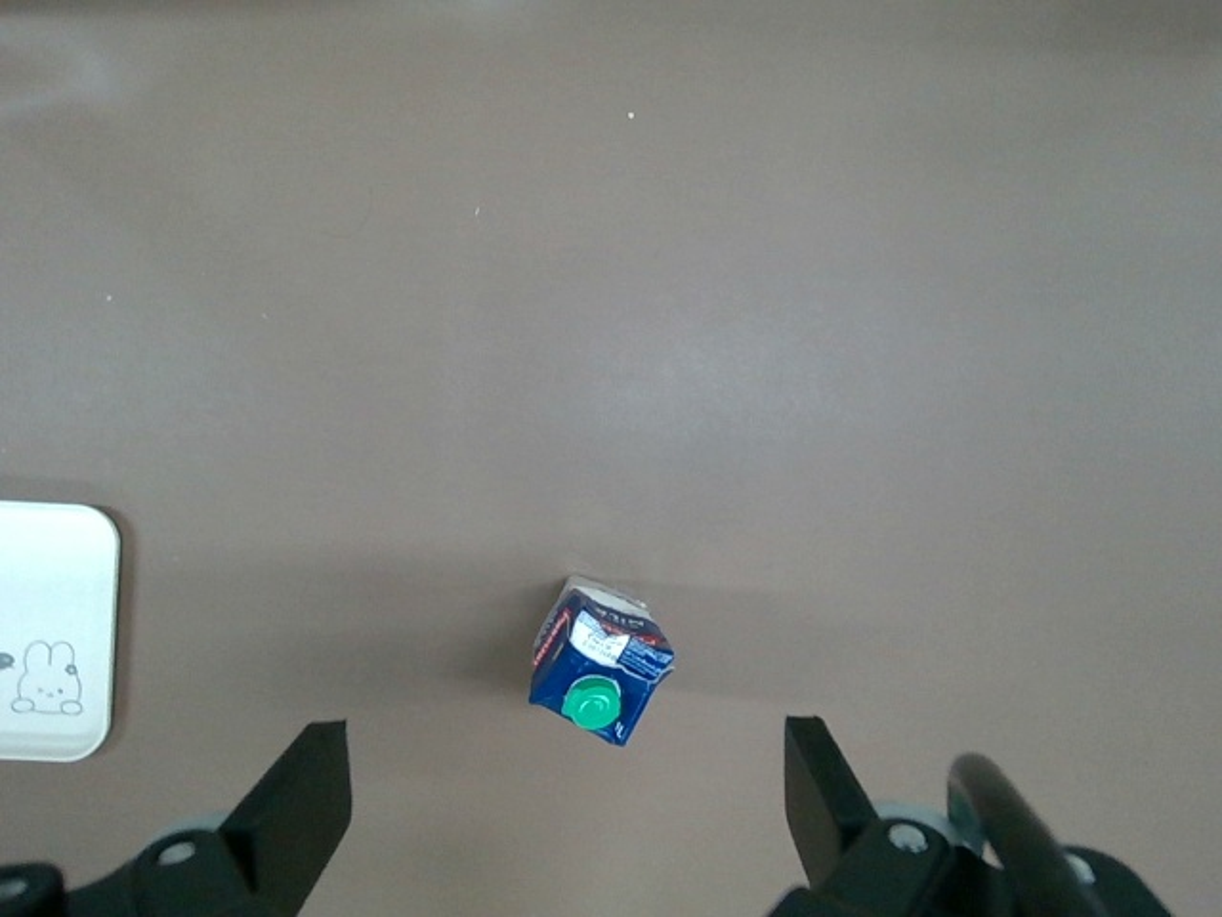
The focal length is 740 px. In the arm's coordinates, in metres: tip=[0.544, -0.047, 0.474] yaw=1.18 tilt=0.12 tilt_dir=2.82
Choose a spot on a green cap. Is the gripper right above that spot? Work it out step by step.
Green cap: at (592, 702)
Spot straight below the gripper: (603, 530)
Gap right in the image ≈ -0.003 m
Gap up in the image ≈ -0.084 m
Image right, in the arm's axes = (cos(yaw), sin(yaw)) = (cos(1.18), sin(1.18)) = (0.381, 0.925)
Image up, in the arm's axes = (-sin(yaw), cos(yaw)) = (-0.925, 0.381)
Move = gap right · image right + gap up · image up = -0.003 · (0.381, 0.925) + (-0.084) · (-0.925, 0.381) = (0.077, -0.035) m
New position = tip + move = (0.544, -0.047) + (0.077, -0.035) = (0.621, -0.082) m
Length of the move = √(0.077² + (-0.035)²) = 0.085 m
Lined up (within 0.02 m)? 0.085 ≥ 0.02, so no
